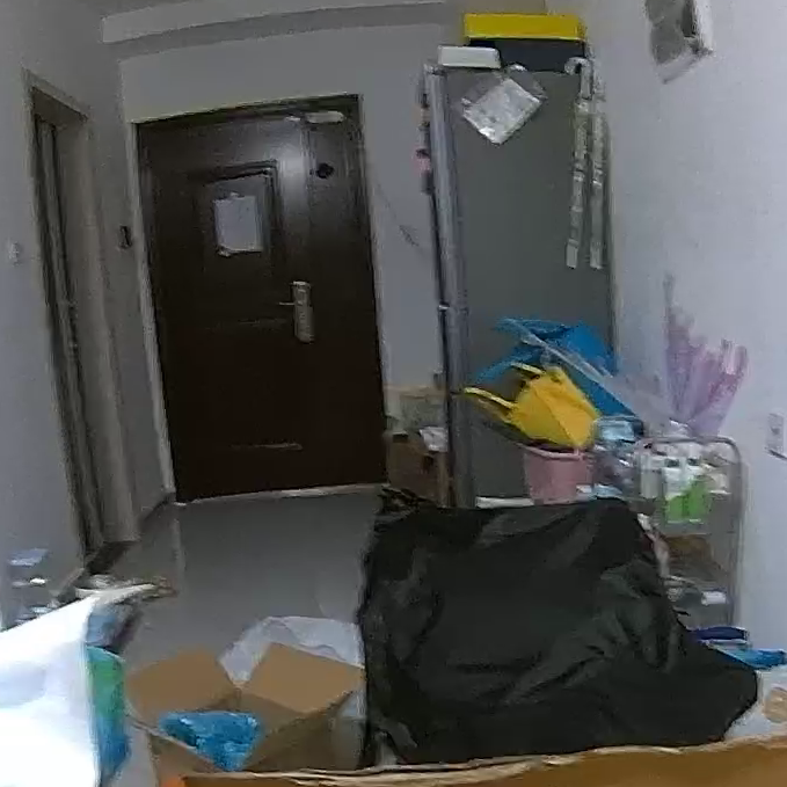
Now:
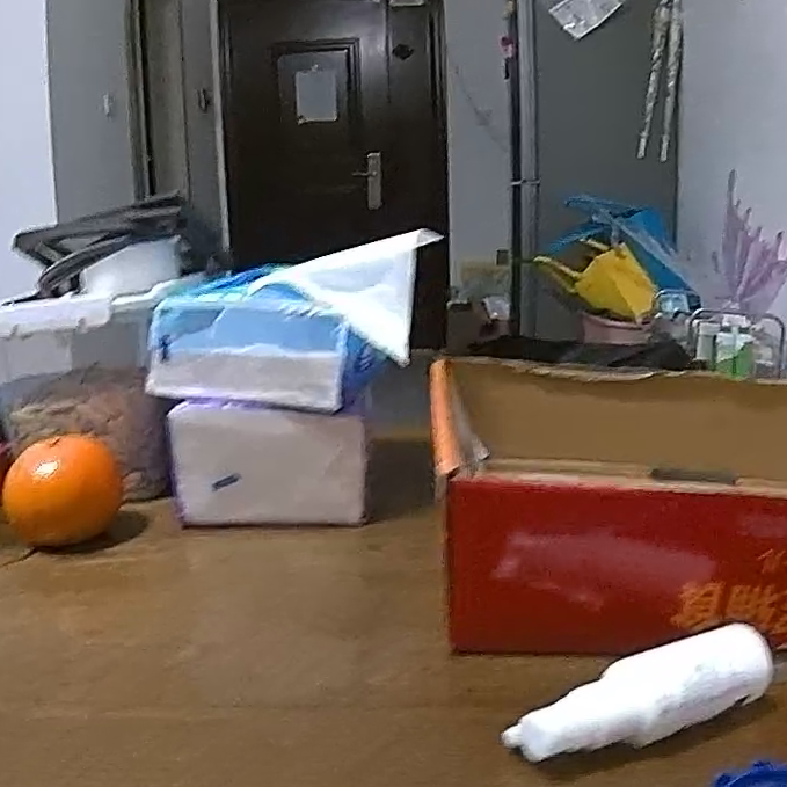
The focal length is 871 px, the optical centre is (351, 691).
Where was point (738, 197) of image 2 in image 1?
[678, 305]
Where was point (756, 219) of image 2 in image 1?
[698, 328]
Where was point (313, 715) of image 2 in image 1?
out of view
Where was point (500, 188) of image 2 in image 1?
[432, 309]
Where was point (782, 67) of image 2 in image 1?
[715, 154]
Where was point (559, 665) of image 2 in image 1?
out of view
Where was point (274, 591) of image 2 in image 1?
out of view
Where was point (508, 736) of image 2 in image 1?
out of view
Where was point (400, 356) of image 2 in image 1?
out of view
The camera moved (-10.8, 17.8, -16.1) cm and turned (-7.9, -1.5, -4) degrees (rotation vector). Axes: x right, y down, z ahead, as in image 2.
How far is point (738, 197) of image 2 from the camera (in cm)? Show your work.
Match in image 1: (678, 305)
Lens distortion: too large to triangulate
Depth by eye ≈ 196.3 cm
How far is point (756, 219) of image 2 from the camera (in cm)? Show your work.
Match in image 1: (698, 328)
Lens distortion: too large to triangulate
Depth by eye ≈ 187.4 cm
